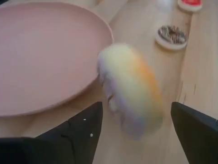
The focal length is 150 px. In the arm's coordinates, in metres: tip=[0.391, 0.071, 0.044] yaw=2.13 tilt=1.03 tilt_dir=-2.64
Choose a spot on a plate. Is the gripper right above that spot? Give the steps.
Plate: at (31, 54)
Spot straight below the gripper: (139, 108)
Offset right in the image ≈ -0.134 m
Offset up in the image ≈ 0.098 m
Image right, in the arm's axes = (cos(yaw), sin(yaw)) = (cos(2.13), sin(2.13)) = (-0.531, 0.848)
Image up, in the arm's axes = (-sin(yaw), cos(yaw)) = (-0.848, -0.531)
Move = offset right × image right + offset up × image up = -0.134 × (-0.531, 0.848) + 0.098 × (-0.848, -0.531) = (-0.012, -0.166) m
New position = tip + move = (0.391, 0.071) + (-0.012, -0.166) = (0.379, -0.095) m
Distance to move = √((-0.012)² + (-0.166)²) = 0.166 m
Lined up (within 0.02 m)? 0.166 ≥ 0.02, so no
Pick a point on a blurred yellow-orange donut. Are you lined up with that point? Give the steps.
Blurred yellow-orange donut: at (131, 93)
Spot straight below the gripper: (139, 108)
Offset right in the image ≈ -0.009 m
Offset up in the image ≈ 0.003 m
Image right, in the arm's axes = (cos(yaw), sin(yaw)) = (cos(2.13), sin(2.13)) = (-0.531, 0.848)
Image up, in the arm's axes = (-sin(yaw), cos(yaw)) = (-0.848, -0.531)
Move = offset right × image right + offset up × image up = -0.009 × (-0.531, 0.848) + 0.003 × (-0.848, -0.531) = (0.002, -0.009) m
New position = tip + move = (0.391, 0.071) + (0.002, -0.009) = (0.393, 0.062) m
Distance to move = √(0.002² + (-0.009)²) = 0.009 m
Lined up (within 0.02 m)? 0.009 < 0.02, so yes
